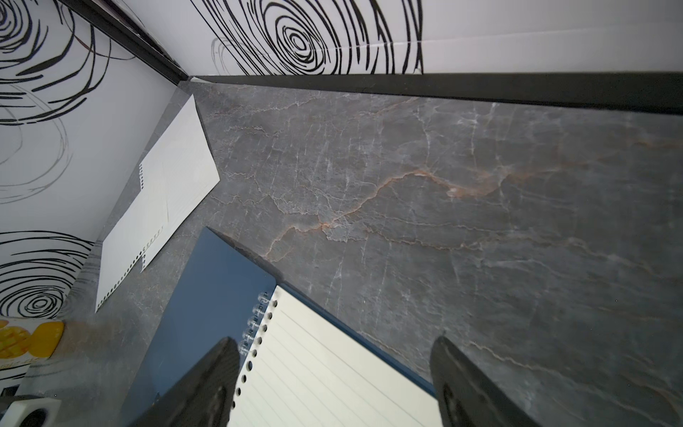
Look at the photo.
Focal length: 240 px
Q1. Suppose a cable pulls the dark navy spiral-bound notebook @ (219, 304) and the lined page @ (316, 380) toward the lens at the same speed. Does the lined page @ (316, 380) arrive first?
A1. yes

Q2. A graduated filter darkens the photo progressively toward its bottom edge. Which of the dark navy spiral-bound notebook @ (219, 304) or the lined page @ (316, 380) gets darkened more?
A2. the lined page

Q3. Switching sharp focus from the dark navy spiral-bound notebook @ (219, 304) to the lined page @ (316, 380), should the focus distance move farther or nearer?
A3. nearer

